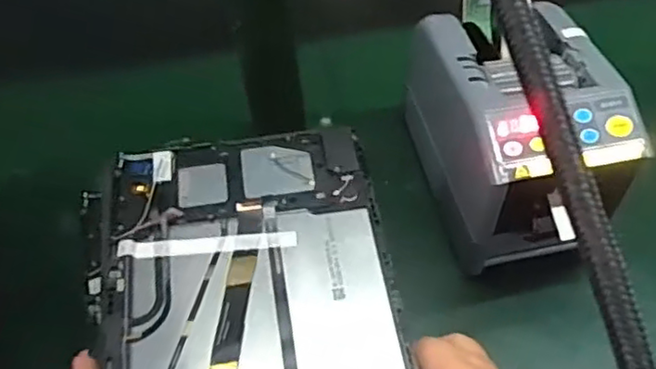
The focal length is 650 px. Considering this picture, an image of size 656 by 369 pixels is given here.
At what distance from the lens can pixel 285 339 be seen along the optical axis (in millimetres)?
330

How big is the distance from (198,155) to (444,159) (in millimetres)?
173

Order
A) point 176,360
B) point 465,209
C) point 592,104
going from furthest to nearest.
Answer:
point 465,209, point 592,104, point 176,360

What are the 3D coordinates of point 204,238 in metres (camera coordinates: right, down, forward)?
(-0.066, 0.032, 0.372)

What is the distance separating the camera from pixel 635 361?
8.1 cm

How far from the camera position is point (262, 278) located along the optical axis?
35.3cm

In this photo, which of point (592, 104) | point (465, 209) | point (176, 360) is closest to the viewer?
point (176, 360)

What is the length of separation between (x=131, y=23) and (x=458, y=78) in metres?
0.48

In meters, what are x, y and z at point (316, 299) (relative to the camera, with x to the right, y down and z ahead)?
(-0.005, 0.061, 0.343)

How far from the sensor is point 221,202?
1.277 feet

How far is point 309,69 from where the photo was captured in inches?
25.63

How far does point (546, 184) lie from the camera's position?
39.2cm

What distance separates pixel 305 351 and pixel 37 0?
1.820ft

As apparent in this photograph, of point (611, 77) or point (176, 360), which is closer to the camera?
point (176, 360)

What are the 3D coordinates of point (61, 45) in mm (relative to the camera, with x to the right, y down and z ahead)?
(-273, -141, 751)

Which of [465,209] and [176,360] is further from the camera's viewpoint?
[465,209]

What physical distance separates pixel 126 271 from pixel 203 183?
69mm

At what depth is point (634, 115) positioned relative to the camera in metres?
0.39

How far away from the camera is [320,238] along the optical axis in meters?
0.37

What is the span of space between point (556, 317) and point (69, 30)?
586 millimetres

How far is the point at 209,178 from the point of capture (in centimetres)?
40.3

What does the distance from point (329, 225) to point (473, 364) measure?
4.64 inches

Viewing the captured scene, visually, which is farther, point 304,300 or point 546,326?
point 546,326
